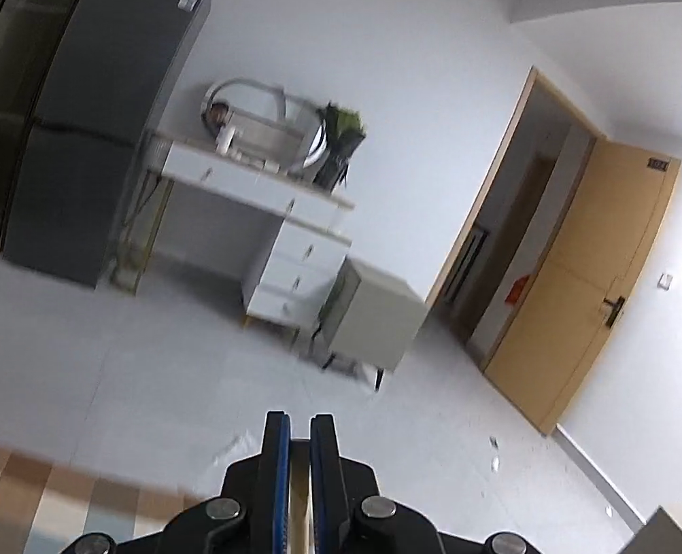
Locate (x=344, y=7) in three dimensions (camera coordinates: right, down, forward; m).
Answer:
(0.057, -1.431, 1.891)

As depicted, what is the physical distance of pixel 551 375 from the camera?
2492 mm

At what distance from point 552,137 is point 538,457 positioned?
313.5 cm

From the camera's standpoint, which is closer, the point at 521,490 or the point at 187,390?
the point at 187,390

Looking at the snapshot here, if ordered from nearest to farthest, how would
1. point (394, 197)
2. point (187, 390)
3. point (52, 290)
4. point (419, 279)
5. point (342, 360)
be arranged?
point (187, 390), point (52, 290), point (342, 360), point (394, 197), point (419, 279)

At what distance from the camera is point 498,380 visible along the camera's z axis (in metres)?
2.868

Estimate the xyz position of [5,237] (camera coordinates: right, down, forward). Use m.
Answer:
(-1.389, -0.213, 1.344)

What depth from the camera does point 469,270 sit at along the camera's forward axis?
4.431 m

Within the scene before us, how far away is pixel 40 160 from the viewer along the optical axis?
51.17 inches

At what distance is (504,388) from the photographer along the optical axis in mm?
2803

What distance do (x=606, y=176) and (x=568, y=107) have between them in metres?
0.544

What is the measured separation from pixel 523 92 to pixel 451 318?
2530 mm

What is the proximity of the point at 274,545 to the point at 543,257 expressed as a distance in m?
3.194

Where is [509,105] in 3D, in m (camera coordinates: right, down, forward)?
(1.075, -1.094, 2.345)

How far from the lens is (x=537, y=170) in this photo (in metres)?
3.845

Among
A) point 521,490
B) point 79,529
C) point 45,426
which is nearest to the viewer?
point 79,529

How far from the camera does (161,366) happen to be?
1.333 m

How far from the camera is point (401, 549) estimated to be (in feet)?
0.192

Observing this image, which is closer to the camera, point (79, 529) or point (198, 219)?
point (79, 529)

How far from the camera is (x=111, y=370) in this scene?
1173 mm

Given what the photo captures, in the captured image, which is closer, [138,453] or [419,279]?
[138,453]

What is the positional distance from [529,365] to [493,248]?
175.7 centimetres

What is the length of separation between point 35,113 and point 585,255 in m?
3.153
